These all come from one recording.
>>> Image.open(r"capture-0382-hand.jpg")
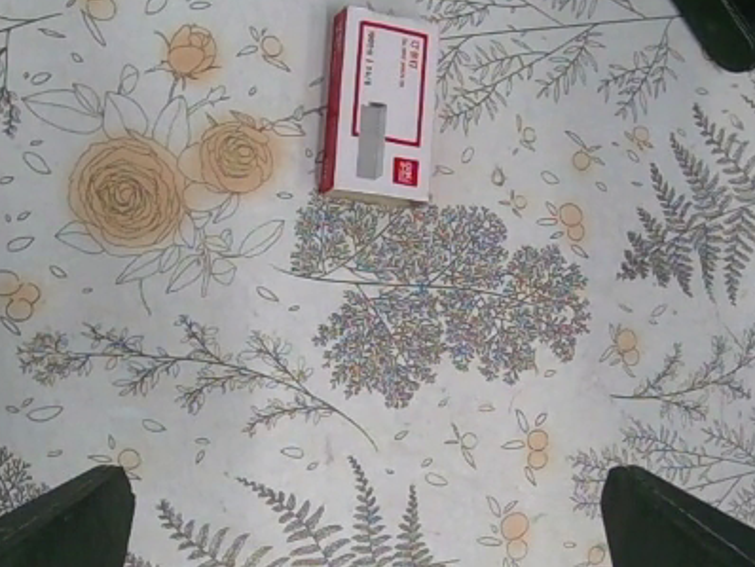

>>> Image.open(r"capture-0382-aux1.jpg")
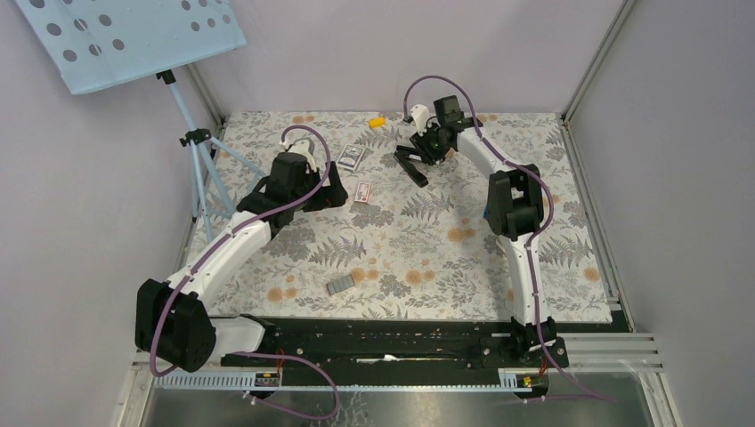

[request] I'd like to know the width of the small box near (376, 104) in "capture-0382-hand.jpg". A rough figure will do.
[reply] 4 centimeters
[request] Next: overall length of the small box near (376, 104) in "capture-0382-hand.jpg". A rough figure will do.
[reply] 7 centimeters
